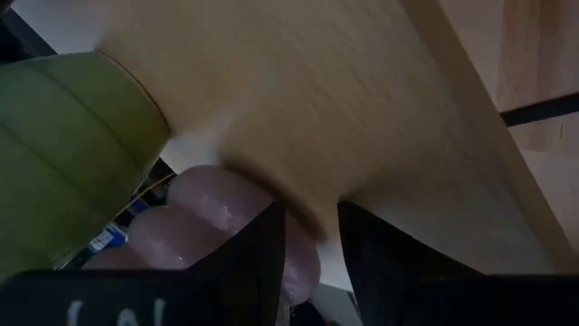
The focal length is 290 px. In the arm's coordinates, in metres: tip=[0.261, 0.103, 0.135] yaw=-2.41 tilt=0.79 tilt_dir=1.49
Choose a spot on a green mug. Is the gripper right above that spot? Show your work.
Green mug: pixel (85, 131)
Where the gripper would land: (322, 212)
Offset right in the image ≈ -0.098 m
Offset up in the image ≈ 0.014 m
Image right, in the arm's axes = (cos(yaw), sin(yaw)) = (cos(-2.41), sin(-2.41)) = (-0.744, -0.668)
Image up, in the arm's axes = (-sin(yaw), cos(yaw)) = (0.668, -0.744)
Move = offset right × image right + offset up × image up = -0.098 × (-0.744, -0.668) + 0.014 × (0.668, -0.744) = (0.082, 0.055) m
Target = tip + move = (0.261, 0.103) + (0.082, 0.055) = (0.343, 0.158) m
Length of the move = √(0.082² + 0.055²) = 0.099 m
Lined up (within 0.02 m)? 0.099 ≥ 0.02, so no
